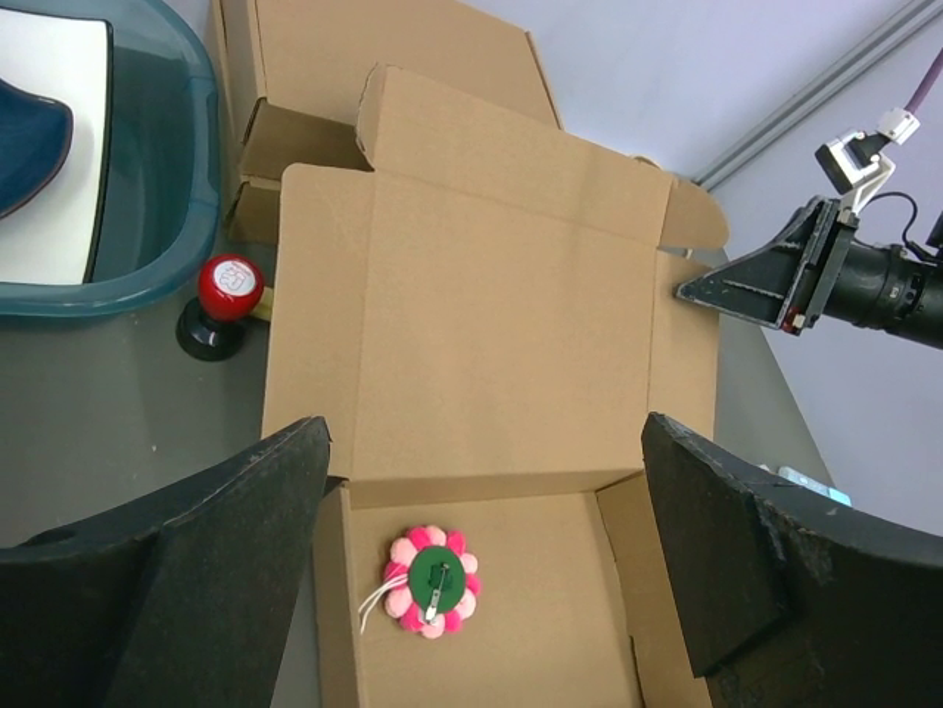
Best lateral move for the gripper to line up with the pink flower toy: left.
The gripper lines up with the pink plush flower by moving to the left.
